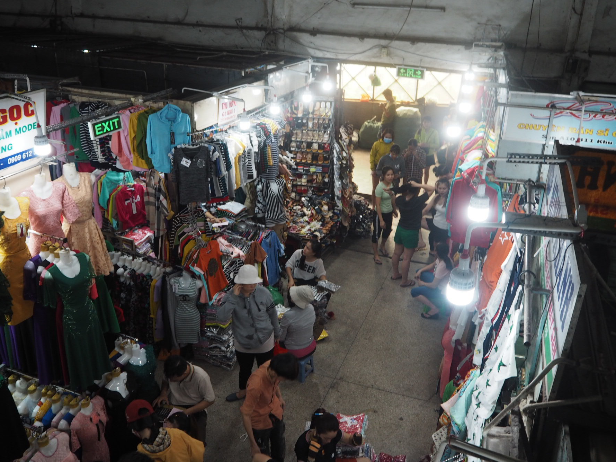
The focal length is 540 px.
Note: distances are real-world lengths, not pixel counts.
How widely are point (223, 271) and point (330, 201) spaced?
11.7 ft

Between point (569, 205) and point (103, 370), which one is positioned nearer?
point (569, 205)

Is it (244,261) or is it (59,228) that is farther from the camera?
(244,261)

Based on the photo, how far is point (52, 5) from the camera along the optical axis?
12223 mm

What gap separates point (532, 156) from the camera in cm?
353

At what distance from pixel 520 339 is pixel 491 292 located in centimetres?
133

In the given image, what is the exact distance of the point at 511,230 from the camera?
2.69m

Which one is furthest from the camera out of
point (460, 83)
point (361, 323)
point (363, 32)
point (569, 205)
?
point (460, 83)

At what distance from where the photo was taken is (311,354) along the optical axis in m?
5.85

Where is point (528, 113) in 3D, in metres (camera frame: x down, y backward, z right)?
(-1.29, -5.96, 2.41)

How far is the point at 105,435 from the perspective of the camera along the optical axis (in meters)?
4.29

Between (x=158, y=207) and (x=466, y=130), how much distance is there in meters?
6.05

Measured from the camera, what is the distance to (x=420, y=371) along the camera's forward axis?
6277mm

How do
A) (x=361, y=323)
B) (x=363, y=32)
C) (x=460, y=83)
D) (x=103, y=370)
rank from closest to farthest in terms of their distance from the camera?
1. (x=103, y=370)
2. (x=361, y=323)
3. (x=363, y=32)
4. (x=460, y=83)

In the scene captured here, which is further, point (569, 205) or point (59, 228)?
point (59, 228)

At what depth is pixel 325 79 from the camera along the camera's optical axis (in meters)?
10.5

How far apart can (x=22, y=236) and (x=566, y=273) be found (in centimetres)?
421

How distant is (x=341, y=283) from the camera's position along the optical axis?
8222mm

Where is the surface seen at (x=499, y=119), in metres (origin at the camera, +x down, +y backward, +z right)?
(-1.38, -6.75, 2.37)

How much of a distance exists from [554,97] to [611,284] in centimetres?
324

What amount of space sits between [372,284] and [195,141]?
3430 millimetres

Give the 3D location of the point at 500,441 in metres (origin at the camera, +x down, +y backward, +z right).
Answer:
(1.09, -2.82, 1.00)

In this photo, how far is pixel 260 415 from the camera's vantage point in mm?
4385
